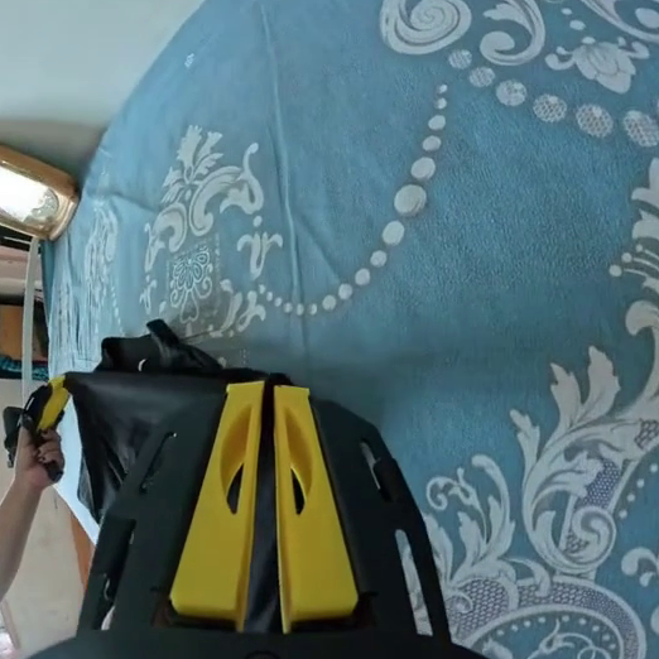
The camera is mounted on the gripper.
pixel column 32, row 172-the blue bedspread near column 538, row 287 closer to camera: The blue bedspread near column 538, row 287.
real distance pixel column 32, row 172 to pixel column 446, row 442: 1.562 m.
distance from camera to pixel column 446, row 442: 0.260 m.
shallower of pixel column 73, row 131 and pixel column 418, row 217: Pixel column 418, row 217.
